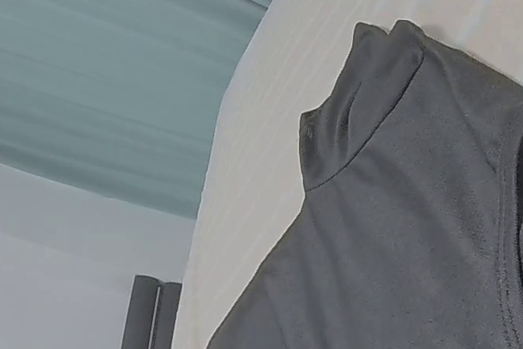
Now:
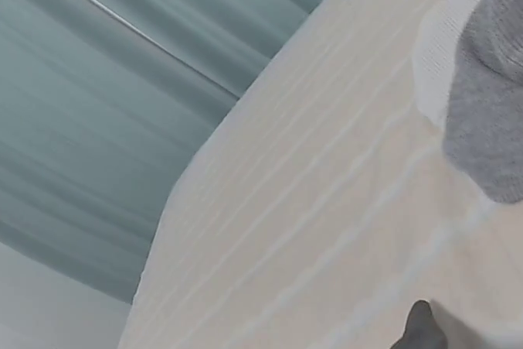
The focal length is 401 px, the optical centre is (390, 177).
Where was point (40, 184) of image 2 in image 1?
[102, 125]
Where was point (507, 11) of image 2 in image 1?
out of view
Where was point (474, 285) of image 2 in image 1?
[432, 27]
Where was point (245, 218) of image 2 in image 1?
[284, 76]
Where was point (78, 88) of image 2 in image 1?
[121, 28]
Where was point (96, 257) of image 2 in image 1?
[164, 183]
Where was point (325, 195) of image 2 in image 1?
[340, 27]
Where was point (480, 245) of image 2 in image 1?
[436, 2]
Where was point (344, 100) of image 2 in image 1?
out of view
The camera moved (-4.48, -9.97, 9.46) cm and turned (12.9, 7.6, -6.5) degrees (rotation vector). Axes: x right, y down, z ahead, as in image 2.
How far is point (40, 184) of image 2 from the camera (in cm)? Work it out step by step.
In image 1: (102, 125)
Lens distortion: too large to triangulate
Estimated depth ≈ 155.8 cm
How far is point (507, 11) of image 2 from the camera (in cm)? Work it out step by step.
In image 1: out of view, so can't triangulate
Estimated depth ≈ 18.2 cm
